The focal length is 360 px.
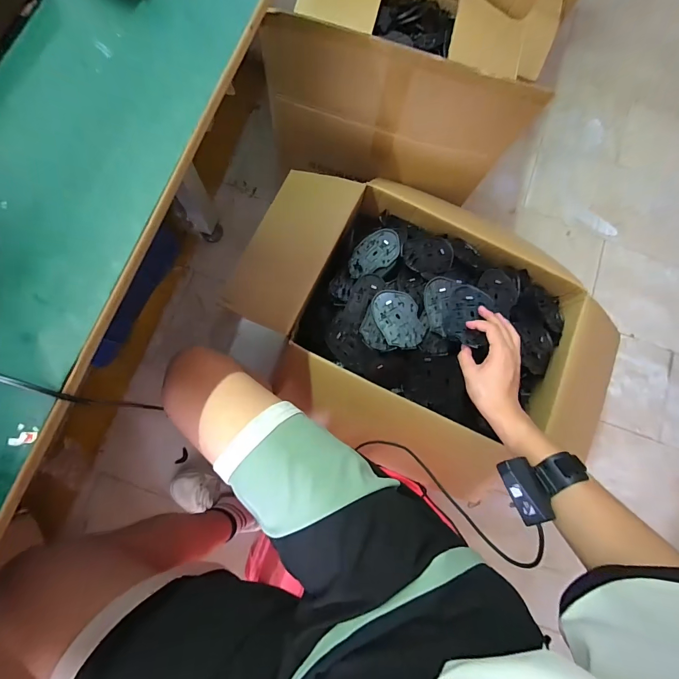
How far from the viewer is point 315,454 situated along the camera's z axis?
413 millimetres

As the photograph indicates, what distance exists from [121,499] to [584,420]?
114.6cm

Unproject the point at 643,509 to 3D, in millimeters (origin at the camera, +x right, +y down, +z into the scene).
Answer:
(926, 518, 1092)

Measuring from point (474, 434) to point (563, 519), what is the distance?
0.26 metres

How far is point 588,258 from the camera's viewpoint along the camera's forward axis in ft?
3.79

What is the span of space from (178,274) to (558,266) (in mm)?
963

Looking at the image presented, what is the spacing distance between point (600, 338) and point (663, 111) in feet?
3.75

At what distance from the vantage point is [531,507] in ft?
1.29

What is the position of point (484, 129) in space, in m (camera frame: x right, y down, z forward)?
(0.279, -0.403, 0.691)

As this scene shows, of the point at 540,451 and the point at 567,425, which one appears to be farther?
the point at 567,425

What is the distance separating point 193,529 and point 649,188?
5.378ft

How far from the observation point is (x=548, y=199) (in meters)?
1.18

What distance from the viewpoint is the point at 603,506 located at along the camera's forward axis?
388 mm

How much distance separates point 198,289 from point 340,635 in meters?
0.91

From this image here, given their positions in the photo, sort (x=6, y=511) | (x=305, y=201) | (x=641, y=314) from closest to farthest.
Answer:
1. (x=6, y=511)
2. (x=305, y=201)
3. (x=641, y=314)

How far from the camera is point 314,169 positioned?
863 mm

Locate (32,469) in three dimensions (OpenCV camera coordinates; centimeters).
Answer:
(-23.2, 9.9, 27.2)

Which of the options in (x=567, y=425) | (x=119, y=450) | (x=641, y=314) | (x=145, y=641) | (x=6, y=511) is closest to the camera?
(x=6, y=511)

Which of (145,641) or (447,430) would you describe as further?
(447,430)

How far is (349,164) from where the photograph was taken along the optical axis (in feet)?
2.75

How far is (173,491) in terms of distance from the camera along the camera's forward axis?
90.5 cm

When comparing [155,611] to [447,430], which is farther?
[447,430]

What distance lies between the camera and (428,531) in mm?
430
